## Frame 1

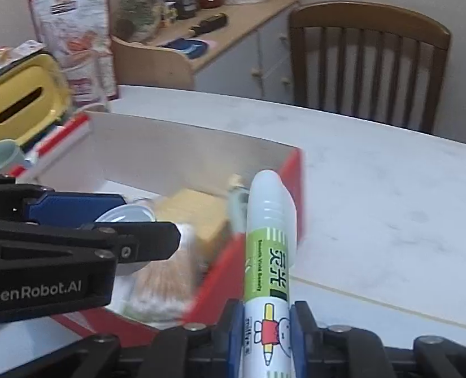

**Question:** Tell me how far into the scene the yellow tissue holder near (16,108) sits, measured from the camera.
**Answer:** 612 mm

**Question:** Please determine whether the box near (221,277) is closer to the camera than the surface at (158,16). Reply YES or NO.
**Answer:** YES

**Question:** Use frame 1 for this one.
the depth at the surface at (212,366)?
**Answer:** 93 mm

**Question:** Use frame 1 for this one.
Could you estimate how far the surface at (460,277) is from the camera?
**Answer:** 363 mm

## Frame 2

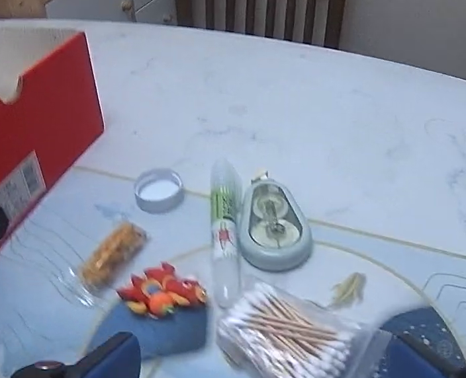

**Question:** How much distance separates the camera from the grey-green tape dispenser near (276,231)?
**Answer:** 348 mm

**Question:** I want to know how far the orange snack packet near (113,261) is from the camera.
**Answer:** 336 mm

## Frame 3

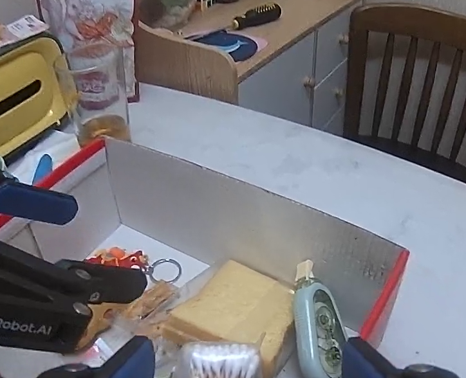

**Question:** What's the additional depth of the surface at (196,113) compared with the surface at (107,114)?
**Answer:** 159 mm

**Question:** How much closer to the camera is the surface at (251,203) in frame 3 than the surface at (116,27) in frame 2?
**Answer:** 325 mm

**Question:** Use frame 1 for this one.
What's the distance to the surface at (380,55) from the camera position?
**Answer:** 1103 mm

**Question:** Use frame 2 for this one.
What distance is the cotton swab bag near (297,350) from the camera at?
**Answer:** 270 mm

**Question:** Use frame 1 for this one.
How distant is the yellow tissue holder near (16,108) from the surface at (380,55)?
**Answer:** 944 mm

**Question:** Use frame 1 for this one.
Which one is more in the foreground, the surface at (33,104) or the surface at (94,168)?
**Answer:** the surface at (94,168)

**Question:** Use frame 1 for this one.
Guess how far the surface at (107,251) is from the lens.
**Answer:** 145 mm

